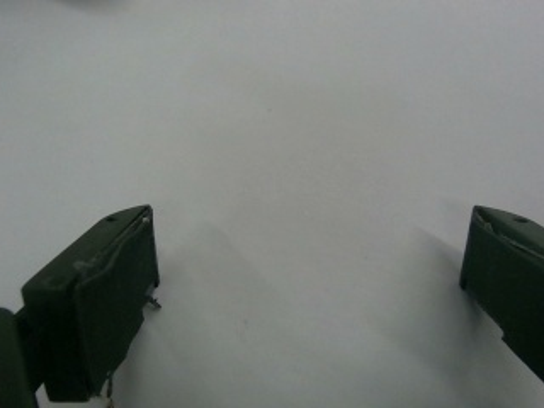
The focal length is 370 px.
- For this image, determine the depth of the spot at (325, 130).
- 12.8 cm
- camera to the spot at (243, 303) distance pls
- 10.0 cm
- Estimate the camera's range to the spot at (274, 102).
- 13.4 cm
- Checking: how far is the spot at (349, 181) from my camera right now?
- 11.8 cm
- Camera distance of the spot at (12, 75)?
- 14.2 cm
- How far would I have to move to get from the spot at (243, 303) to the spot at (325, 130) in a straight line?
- 6.5 cm
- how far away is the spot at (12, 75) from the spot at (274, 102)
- 10.1 cm
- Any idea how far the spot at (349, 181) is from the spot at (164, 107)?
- 7.1 cm
